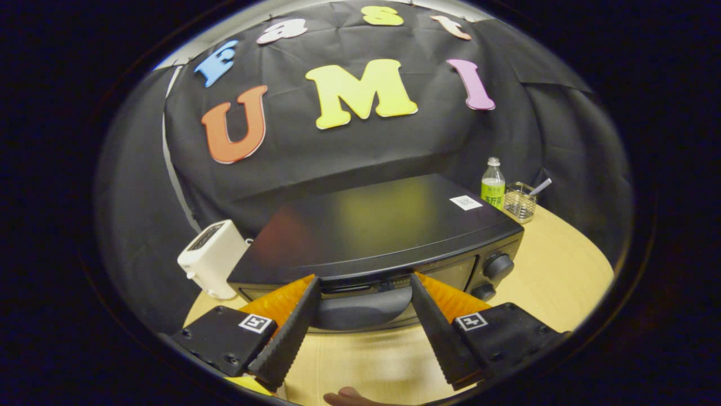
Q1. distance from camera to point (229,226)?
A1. 15.0 inches

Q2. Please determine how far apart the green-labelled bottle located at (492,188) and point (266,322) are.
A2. 17.5 inches

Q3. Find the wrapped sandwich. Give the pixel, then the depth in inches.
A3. No wrapped sandwich in view, so I can't say.

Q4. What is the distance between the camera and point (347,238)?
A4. 7.3 inches

